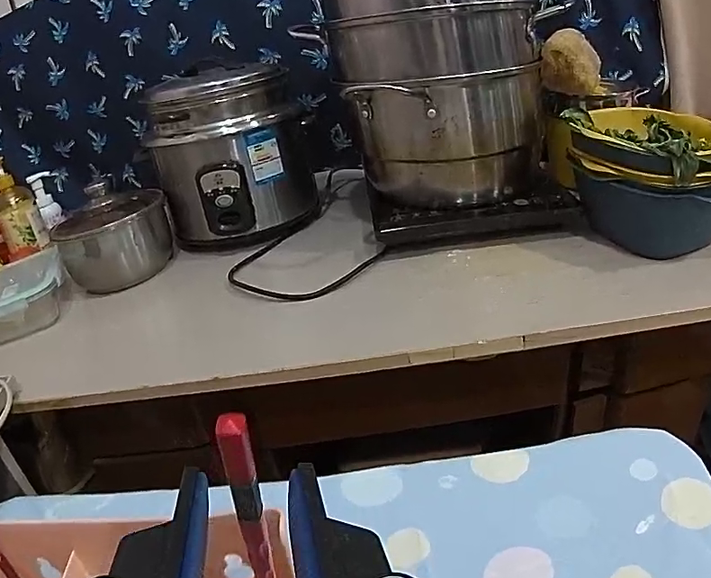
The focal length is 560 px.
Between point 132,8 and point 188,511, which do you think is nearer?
point 188,511

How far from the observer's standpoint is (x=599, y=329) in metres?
0.525

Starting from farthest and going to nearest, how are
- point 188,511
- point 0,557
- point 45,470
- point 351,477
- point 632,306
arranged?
point 45,470 > point 632,306 > point 351,477 > point 0,557 > point 188,511

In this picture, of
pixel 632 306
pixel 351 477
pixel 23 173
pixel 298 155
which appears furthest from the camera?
pixel 23 173

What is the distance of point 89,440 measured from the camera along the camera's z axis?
2.348 ft

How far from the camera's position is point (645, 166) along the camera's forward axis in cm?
55.6

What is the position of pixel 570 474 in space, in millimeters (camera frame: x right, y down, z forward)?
(173, 138, 398)

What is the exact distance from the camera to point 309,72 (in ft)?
3.164

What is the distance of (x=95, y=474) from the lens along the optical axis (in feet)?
2.433

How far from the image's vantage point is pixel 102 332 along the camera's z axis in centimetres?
66.1

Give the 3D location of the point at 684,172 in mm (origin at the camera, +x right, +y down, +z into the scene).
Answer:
(366, -134, 528)

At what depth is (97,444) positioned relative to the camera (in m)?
0.718

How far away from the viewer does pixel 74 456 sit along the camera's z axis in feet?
2.387

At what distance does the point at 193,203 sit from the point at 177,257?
0.111 meters

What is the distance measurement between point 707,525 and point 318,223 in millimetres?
688

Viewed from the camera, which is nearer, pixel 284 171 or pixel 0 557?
pixel 0 557

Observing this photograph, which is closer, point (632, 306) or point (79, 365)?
point (632, 306)

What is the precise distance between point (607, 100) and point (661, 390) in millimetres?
424

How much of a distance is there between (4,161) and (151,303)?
0.641m

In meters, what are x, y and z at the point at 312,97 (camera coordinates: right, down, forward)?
(-0.068, -0.354, 0.991)

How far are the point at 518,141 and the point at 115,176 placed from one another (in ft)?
2.682

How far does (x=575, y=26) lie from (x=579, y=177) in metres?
0.397

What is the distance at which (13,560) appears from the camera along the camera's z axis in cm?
24.8
